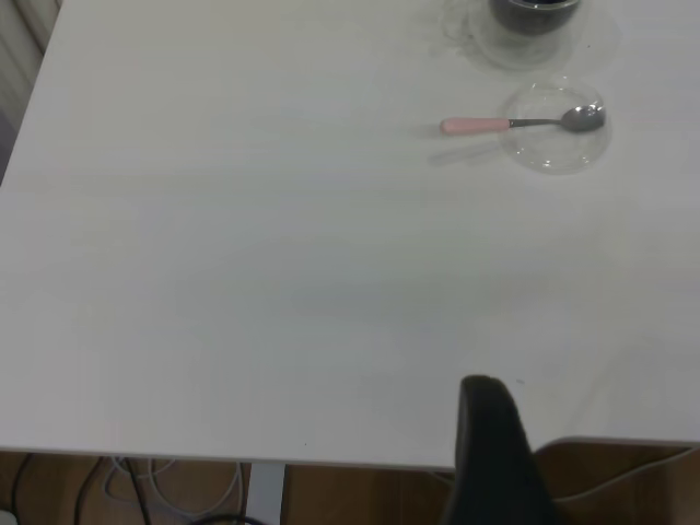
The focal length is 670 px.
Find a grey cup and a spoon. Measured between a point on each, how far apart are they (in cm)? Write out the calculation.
Grey cup: at (540, 22), depth ≈ 52.8 cm
Spoon: at (582, 119), depth ≈ 55.1 cm
Difference across the image ≈ 8.2 cm
Depth difference = 55.1 - 52.8 = 2.3 cm
Distance = √(difference across the image² + depth difference²) = √(8.2² + 2.3²) = 8.5 cm
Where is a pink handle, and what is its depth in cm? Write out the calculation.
Pixel: (453, 126)
Opposite edges: (441, 126), (509, 126)
Size in the image = 509 - 441 = 68 px
Physical size ≈ 5.5 cm
Depth = focal length · physical size / size in the image = 670 · 5.5 / 68 = 54.2 cm
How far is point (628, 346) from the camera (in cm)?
47.3
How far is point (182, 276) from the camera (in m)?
0.51
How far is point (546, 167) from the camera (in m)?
0.54
